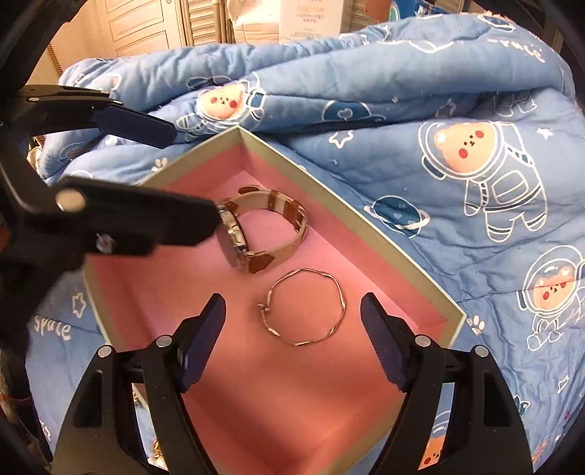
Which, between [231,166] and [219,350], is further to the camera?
[231,166]

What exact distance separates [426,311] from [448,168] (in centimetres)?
9.6

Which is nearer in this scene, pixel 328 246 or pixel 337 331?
pixel 337 331

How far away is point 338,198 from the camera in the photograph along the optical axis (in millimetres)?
123

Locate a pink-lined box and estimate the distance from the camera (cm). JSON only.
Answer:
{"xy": [384, 238], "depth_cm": 11.3}

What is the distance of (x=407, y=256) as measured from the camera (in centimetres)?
10.8

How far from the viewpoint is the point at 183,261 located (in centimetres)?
15.1

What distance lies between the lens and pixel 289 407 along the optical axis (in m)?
0.109

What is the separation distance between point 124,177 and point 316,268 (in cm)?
19.9

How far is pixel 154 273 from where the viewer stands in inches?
5.68

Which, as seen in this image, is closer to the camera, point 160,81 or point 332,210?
point 332,210

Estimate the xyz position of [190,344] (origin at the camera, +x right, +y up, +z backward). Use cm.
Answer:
(-3.5, -3.8, -6.6)

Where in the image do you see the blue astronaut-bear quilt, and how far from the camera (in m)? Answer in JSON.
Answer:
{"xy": [439, 146], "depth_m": 0.121}

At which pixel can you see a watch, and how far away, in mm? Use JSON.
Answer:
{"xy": [256, 230], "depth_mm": 164}

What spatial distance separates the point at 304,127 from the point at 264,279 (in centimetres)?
13.4

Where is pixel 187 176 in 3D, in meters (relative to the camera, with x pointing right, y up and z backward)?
(-0.077, 0.044, -0.149)

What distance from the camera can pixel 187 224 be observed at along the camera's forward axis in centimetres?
6.5

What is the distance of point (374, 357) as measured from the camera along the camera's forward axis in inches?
4.95

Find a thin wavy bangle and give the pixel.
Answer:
(304, 309)

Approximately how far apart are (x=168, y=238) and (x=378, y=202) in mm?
164

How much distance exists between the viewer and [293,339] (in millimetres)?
130
